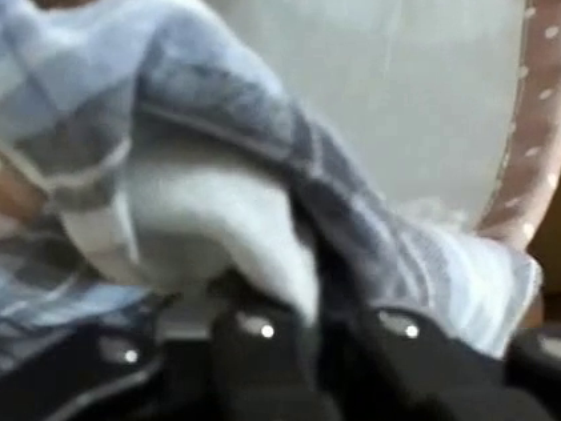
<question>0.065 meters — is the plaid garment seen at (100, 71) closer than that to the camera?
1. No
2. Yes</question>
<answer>1</answer>
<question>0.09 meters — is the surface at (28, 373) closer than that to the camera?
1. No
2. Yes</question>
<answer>1</answer>
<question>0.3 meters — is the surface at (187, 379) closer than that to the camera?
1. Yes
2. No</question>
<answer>1</answer>
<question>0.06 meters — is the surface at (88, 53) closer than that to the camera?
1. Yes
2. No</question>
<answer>2</answer>
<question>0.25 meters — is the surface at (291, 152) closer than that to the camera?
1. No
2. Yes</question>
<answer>2</answer>
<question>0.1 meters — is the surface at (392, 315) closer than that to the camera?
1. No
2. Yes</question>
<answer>1</answer>
